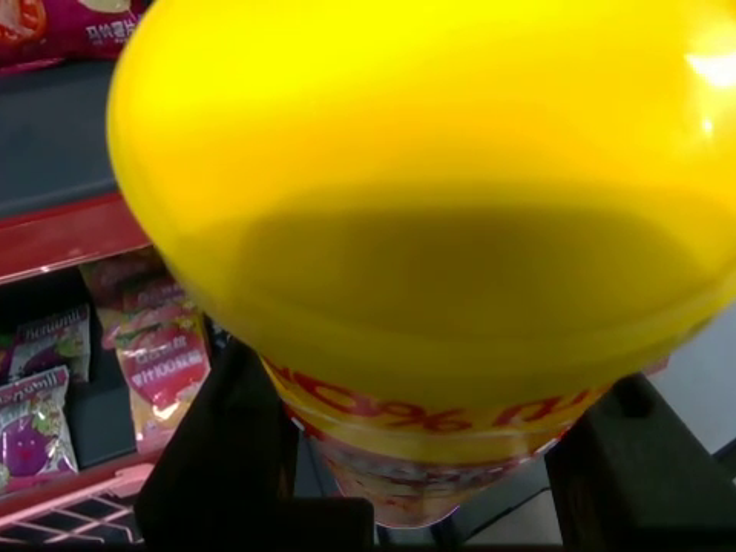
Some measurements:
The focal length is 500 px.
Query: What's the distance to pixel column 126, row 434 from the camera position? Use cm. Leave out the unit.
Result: 64.4
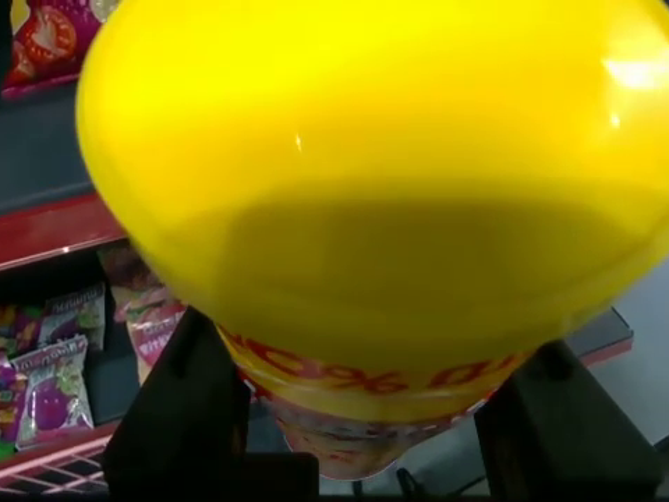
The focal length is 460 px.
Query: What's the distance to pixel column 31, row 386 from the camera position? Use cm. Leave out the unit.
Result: 64.0
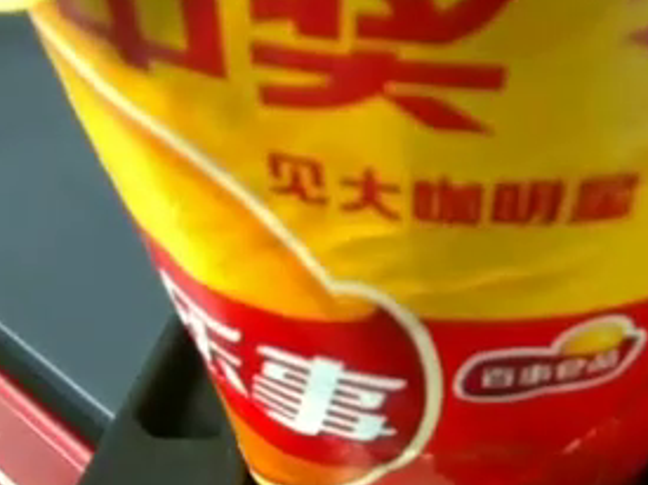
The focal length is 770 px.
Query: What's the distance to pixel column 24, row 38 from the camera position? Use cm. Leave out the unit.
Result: 32.5
